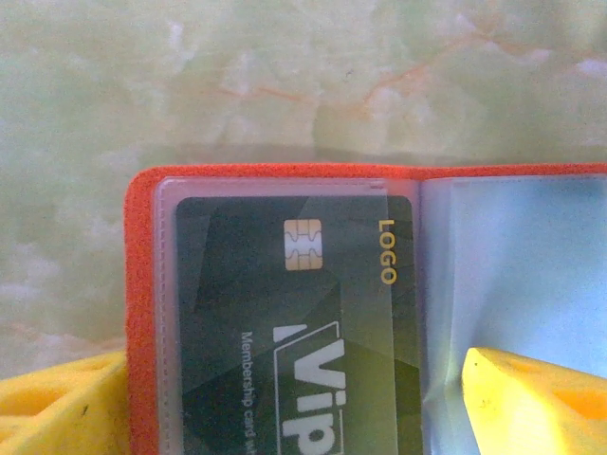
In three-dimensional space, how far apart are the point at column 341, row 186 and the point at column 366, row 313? 2.9 centimeters
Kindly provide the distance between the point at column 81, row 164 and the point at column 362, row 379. 8.7 centimeters
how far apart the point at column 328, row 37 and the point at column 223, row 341 8.4 centimeters
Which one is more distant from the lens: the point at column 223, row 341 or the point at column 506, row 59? the point at column 506, row 59
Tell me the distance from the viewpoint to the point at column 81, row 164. 9.5 centimeters
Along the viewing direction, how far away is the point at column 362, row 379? 8.3 centimeters
